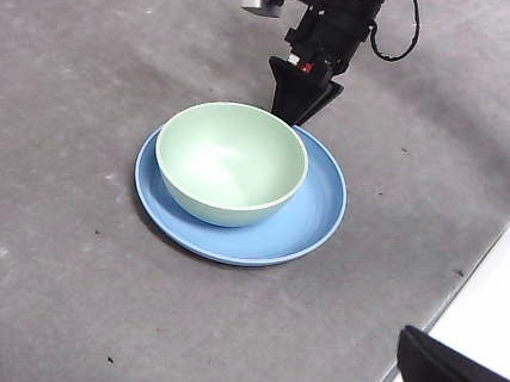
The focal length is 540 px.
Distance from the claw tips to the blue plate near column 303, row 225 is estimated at 393 millimetres.
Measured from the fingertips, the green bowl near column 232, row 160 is 424 millimetres away.
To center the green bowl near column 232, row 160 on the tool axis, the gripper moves 31 millimetres right and 67 millimetres down.
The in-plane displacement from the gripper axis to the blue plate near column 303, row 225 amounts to 95 millimetres right and 115 millimetres down.
